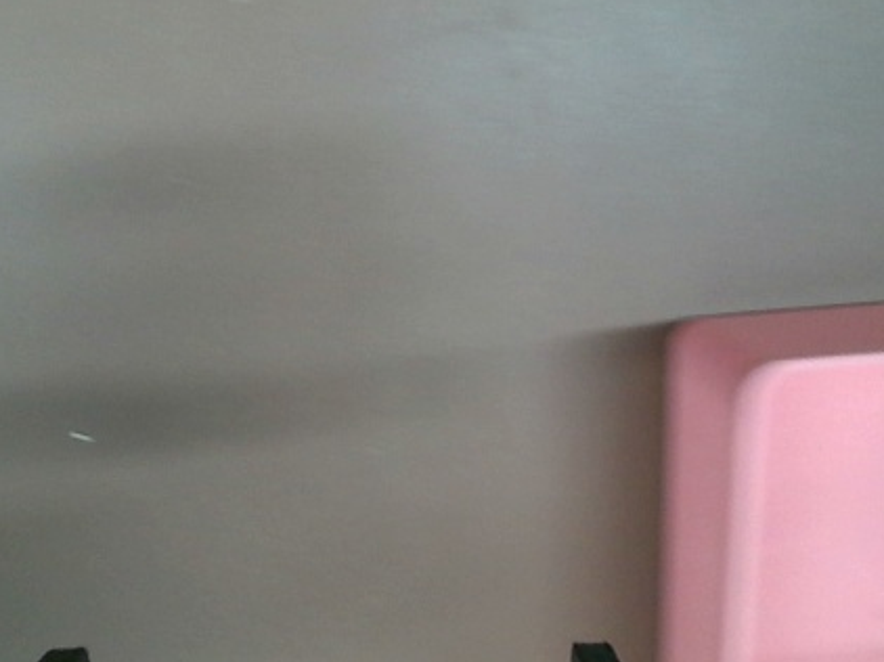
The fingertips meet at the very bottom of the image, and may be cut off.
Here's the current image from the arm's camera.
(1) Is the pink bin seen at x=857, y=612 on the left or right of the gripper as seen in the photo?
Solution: Right
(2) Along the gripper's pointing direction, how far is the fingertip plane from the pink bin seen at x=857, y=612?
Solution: 251 mm
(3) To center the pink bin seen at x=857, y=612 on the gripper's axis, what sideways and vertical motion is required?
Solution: Right: 264 mm, then down: 103 mm
